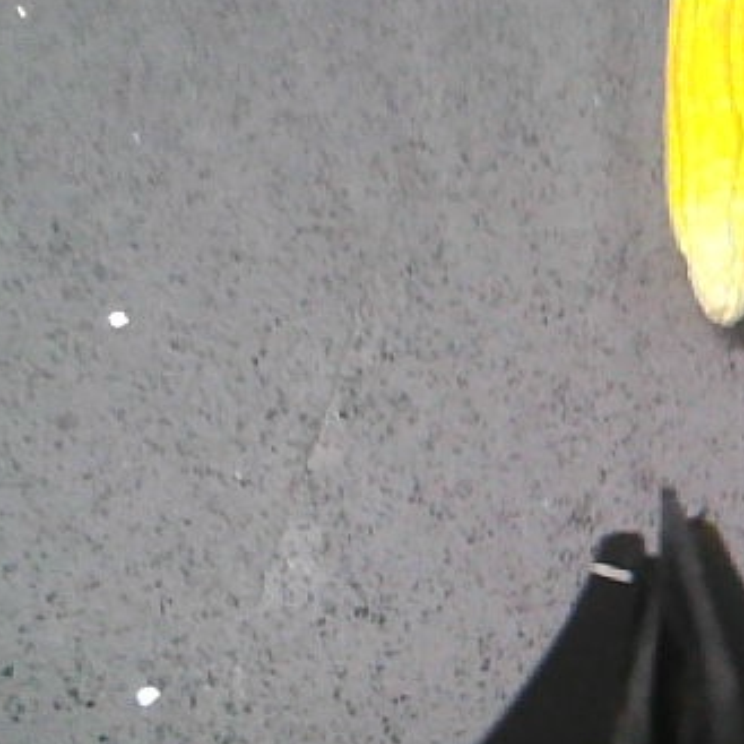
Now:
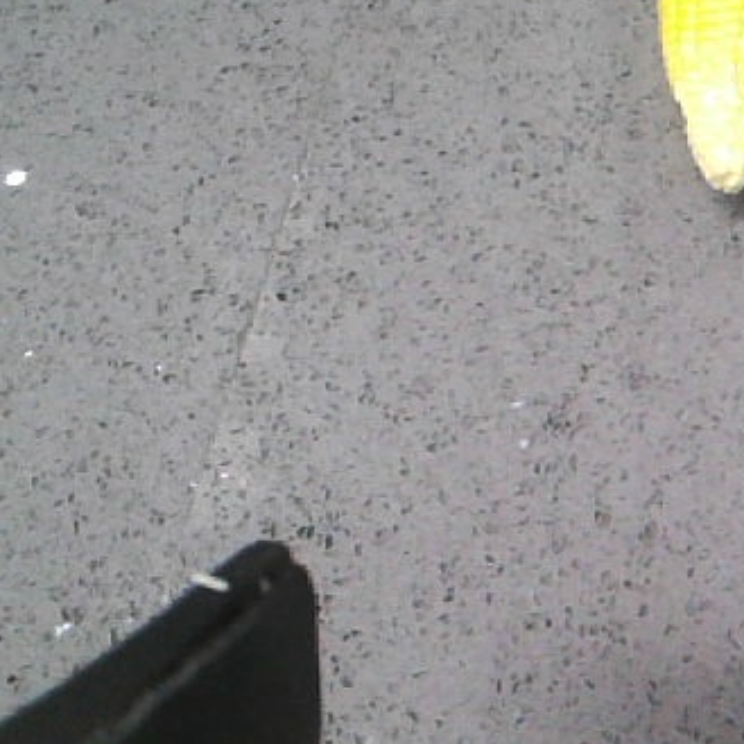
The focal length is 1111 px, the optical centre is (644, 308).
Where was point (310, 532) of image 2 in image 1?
[366, 612]
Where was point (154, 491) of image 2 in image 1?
[231, 578]
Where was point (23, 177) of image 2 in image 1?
[125, 318]
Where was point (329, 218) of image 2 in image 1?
[385, 350]
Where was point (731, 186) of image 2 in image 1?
[727, 320]
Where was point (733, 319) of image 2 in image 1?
[731, 432]
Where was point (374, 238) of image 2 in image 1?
[423, 367]
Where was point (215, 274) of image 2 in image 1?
[287, 397]
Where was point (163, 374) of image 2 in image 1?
[241, 480]
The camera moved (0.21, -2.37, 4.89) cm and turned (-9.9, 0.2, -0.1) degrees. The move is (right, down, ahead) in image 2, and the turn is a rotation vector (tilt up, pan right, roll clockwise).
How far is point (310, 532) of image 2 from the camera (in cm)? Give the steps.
In image 1: (366, 612)
Lens distortion: small
Corrected for the turn = (366, 612) rotated by (9.9, -0.2, 0.1) degrees = (370, 413)
Shift in y = 413 − 532 = -119 px
Pixels from centre = 413 − 308 = 105 px
Depth = (focal length × move down − pixels from centre × move ahead) ÷ shift = (1111 × (-2.37) − 105 × 4.89) ÷ (-119) = (-2633.07 − 513.45) ÷ (-119) = -3146.52 ÷ (-119) = 26.4 cm
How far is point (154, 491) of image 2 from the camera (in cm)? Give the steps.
In image 1: (231, 578)
Lens distortion: small
Corrected for the turn = (231, 578) rotated by (9.9, -0.2, 0.1) degrees = (237, 381)
Shift in y = 381 − 491 = -110 px
Pixels from centre = 381 − 308 = 73 px
Depth = (focal length × move down − pixels from centre × move ahead) ÷ shift = (1111 × (-2.37) − 73 × 4.89) ÷ (-110) = (-2633.07 − 356.97) ÷ (-110) = -2990.04 ÷ (-110) = 27.2 cm
